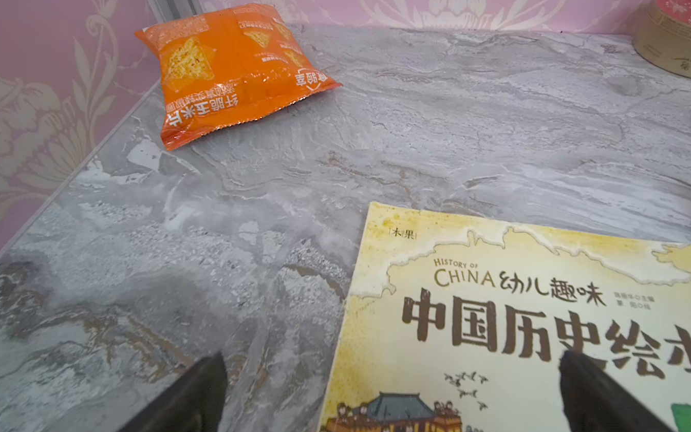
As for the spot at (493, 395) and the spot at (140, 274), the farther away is the spot at (140, 274).
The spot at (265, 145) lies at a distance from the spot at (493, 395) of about 20 centimeters.
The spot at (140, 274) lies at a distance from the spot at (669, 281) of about 28 centimeters.
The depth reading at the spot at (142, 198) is 24 centimeters.
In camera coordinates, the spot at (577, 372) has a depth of 8 centimeters.
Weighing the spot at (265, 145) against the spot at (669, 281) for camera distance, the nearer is the spot at (669, 281).
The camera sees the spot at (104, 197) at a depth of 25 centimeters.
